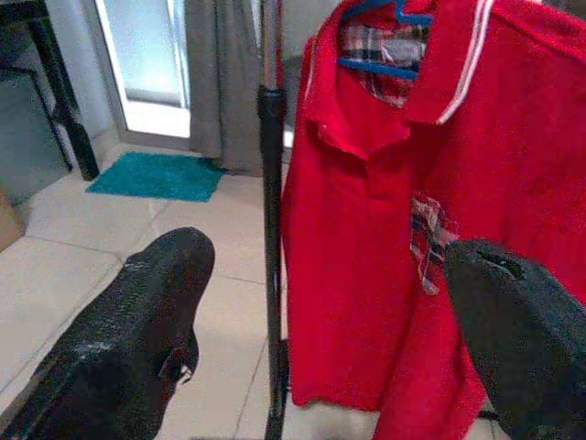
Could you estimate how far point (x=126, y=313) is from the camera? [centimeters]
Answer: Approx. 6.5cm
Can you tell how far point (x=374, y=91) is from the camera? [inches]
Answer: Approx. 15.5in
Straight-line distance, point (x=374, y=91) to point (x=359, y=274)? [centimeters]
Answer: Approx. 24.0cm
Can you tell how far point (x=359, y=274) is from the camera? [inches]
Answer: Approx. 20.0in
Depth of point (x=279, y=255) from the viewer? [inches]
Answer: Approx. 19.9in
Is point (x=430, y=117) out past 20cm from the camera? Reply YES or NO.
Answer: YES
